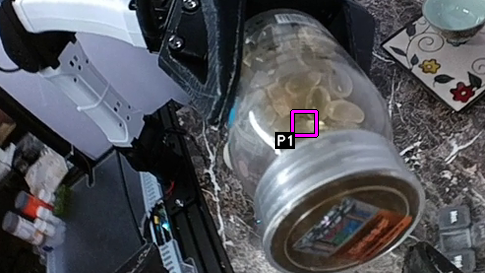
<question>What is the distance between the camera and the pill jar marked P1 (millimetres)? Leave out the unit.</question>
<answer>79</answer>
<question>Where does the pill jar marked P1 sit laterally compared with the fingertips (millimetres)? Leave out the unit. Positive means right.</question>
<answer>4</answer>
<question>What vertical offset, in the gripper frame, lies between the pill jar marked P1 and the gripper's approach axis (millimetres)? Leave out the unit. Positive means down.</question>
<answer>-47</answer>
